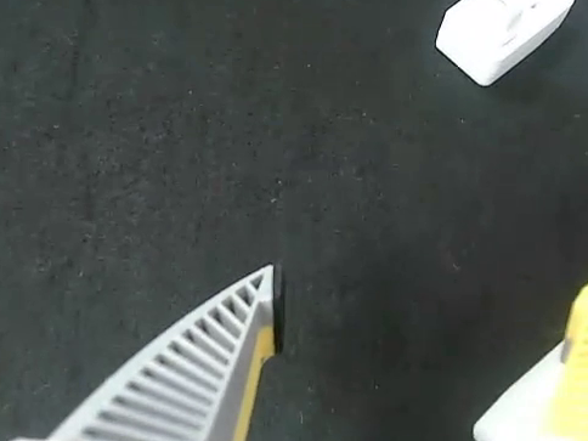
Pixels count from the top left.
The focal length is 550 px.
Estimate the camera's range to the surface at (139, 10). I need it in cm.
Around 22.9 cm.
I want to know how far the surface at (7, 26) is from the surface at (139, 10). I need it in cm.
Around 5.3 cm.
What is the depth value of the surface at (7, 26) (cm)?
Around 22.7 cm.
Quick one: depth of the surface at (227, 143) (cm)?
Around 20.7 cm.
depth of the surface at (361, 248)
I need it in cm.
Around 19.2 cm.
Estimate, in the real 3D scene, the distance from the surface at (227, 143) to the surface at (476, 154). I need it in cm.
Around 9.3 cm.
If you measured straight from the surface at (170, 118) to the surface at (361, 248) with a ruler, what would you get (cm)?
Around 8.8 cm.
